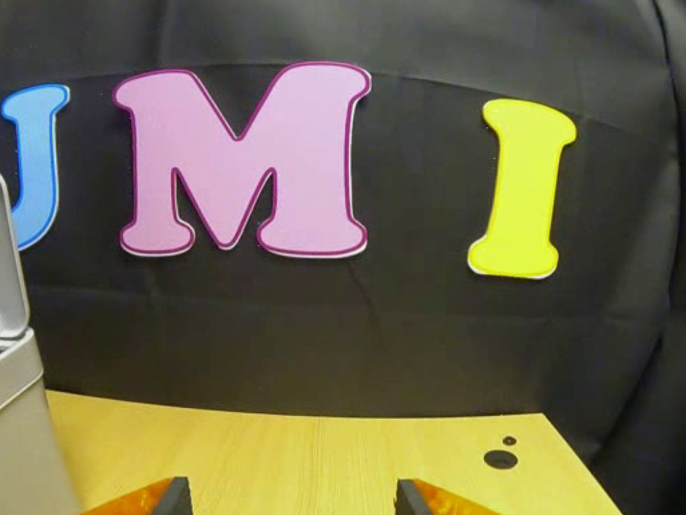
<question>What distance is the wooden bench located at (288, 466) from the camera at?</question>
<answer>approximately 56.9 cm</answer>
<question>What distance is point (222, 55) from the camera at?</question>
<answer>approximately 54.5 cm</answer>
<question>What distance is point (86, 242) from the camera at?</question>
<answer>approximately 57.4 cm</answer>
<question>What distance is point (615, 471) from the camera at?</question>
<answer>approximately 78.8 cm</answer>
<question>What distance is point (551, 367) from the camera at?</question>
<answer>approximately 74.4 cm</answer>
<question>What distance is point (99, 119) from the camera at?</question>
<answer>approximately 53.6 cm</answer>
